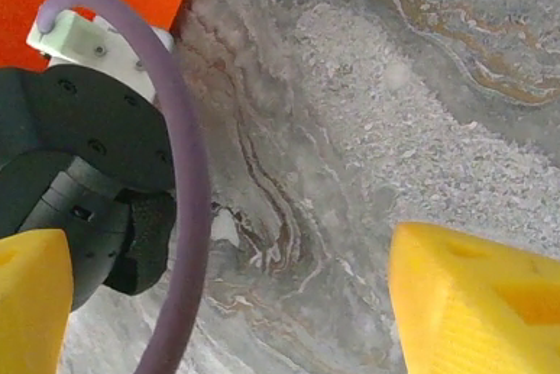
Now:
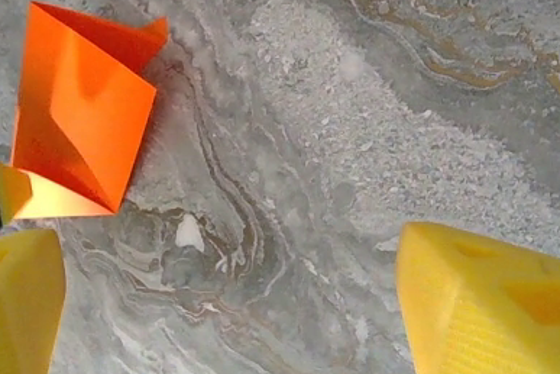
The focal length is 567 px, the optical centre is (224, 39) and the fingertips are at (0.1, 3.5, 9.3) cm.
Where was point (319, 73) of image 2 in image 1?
[364, 79]
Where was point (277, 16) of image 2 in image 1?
[323, 22]
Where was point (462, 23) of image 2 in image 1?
[512, 40]
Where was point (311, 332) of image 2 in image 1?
[345, 330]
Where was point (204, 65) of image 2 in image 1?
[247, 65]
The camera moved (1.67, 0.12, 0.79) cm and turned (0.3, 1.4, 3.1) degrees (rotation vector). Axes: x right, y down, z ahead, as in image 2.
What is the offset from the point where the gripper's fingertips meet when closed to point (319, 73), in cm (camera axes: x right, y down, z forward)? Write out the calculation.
Same point in image 1: (364, 79)
Lens distortion: small
With the camera's turn undone = (364, 79) rotated by (-0.3, -1.4, -3.1) degrees = (351, 75)
Disparity in x = 351 - 319 = 32 px
Pixels from centre = 351 - 224 = 127 px
Depth = (focal length · move right - pixels from centre · move ahead) / disparity = (567 · 1.67 - 127 · 0.79) / 32 = (946.89 - 100.33) / 32 = 846.56 / 32 = 26.5 cm
Right of the camera = (x - centre x) · depth / focal length = (319 - 224) · 26.5 / 567 = 4.4 cm
Down from the camera = (y - centre y) · depth / focal length = (73 - 39) · 26.5 / 567 = 1.6 cm
Offset = (right, down, depth) - fingertips = (4.4, 1.6, 26.5) - (0.1, 3.5, 9.3) = (4.3, -1.9, 17.2) cm
Is that point where the fingertips would close? no
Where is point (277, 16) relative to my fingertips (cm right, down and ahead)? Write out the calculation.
Same point in image 1: (323, 22)
Lens distortion: small
With the camera's turn undone = (323, 22) rotated by (-0.3, -1.4, -3.1) degrees = (308, 20)
Disparity in x = 308 - 277 = 31 px
Pixels from centre = 308 - 224 = 84 px
Depth = (focal length · move right - pixels from centre · move ahead) / disparity = (567 · 1.67 - 84 · 0.79) / 31 = (946.89 - 66.36) / 31 = 880.53 / 31 = 28.4 cm
Right of the camera = (x - centre x) · depth / focal length = (277 - 224) · 28.4 / 567 = 2.7 cm
Down from the camera = (y - centre y) · depth / focal length = (16 - 39) · 28.4 / 567 = -1.2 cm
Offset = (right, down, depth) - fingertips = (2.7, -1.2, 28.4) - (0.1, 3.5, 9.3) = (2.6, -4.7, 19.1) cm
Is that point where the fingertips would close? no
